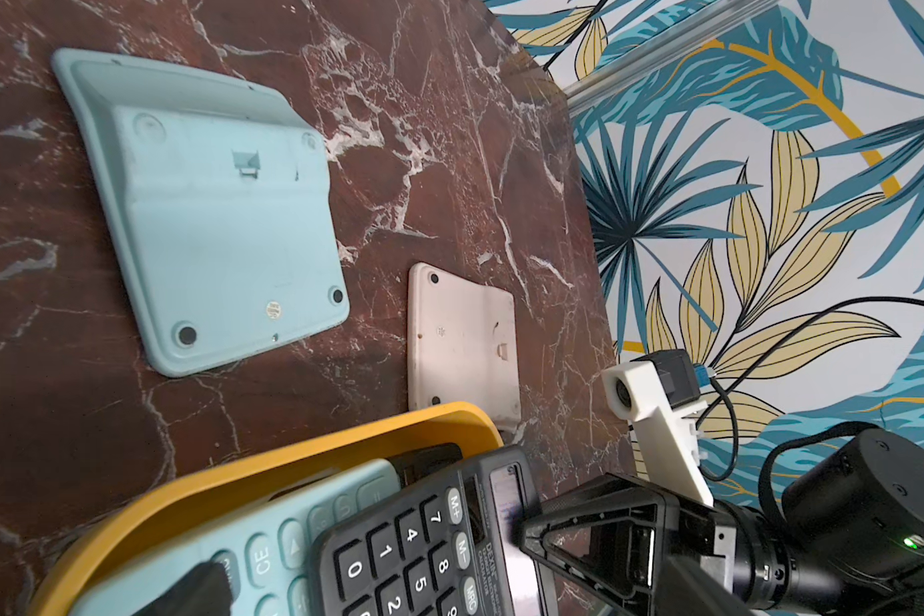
gripper advance to level with the calculator at <436, 613>: 71 millimetres
gripper advance to level with the pale pink case at <463, 360>: 248 millimetres
the pale pink case at <463, 360> side relative to gripper (left/right): Right
wrist-cam vertical offset from the gripper axis to the calculator at <436, 613>: 125 millimetres down
